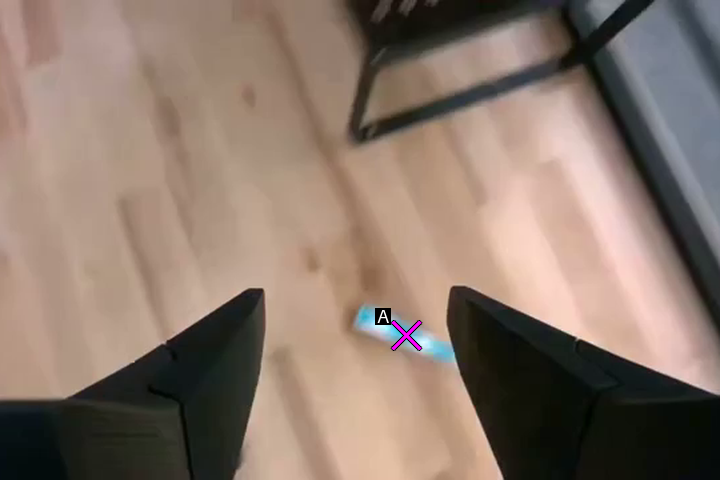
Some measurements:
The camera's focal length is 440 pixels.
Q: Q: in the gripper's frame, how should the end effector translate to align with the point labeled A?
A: 2.0 in to the right, 4.9 in down
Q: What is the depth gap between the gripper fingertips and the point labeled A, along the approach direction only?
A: 7.1 in
